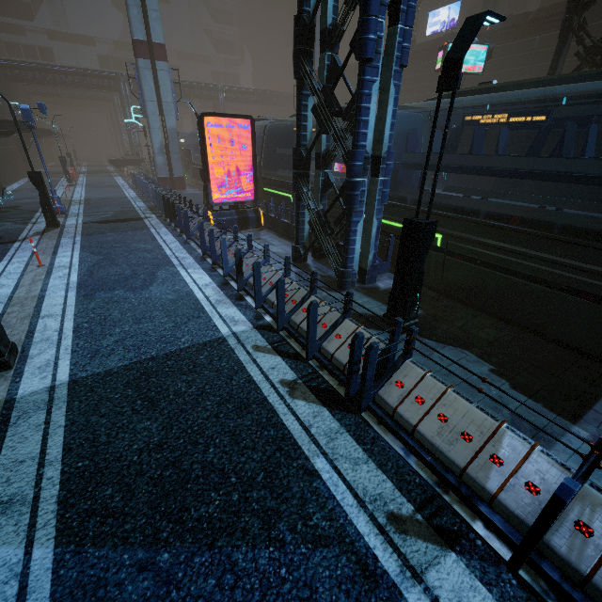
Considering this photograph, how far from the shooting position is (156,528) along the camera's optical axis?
10.8 ft

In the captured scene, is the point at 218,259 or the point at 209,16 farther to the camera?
the point at 209,16

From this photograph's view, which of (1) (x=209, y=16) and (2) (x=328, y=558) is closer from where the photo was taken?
(2) (x=328, y=558)

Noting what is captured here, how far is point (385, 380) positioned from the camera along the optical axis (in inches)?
185

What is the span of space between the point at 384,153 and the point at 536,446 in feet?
22.0

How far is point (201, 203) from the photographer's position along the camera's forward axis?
21.2 metres

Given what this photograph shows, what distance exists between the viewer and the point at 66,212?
17266 millimetres

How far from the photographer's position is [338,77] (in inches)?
281

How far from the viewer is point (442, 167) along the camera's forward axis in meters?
8.95

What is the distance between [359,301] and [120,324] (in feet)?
19.4

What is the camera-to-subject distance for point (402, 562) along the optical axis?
3.06 m

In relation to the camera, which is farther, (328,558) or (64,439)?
(64,439)

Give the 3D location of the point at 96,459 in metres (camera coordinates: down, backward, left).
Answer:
(2.10, -3.98, 2.71)

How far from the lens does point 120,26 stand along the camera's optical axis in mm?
67375

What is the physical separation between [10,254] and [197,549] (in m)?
13.1

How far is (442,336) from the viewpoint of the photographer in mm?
6781

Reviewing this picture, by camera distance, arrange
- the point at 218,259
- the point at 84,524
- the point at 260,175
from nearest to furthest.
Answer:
the point at 84,524, the point at 218,259, the point at 260,175

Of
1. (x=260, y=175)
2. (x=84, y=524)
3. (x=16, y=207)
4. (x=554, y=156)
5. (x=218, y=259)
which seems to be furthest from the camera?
(x=16, y=207)

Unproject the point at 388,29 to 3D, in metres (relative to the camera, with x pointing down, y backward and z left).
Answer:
(-5.90, -6.55, -1.91)

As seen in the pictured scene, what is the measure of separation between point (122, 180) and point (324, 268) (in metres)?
33.1

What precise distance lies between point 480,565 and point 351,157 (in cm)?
734

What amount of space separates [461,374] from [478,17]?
5.88 m

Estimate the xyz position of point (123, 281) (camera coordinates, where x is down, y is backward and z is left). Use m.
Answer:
(-0.58, -9.08, 5.35)
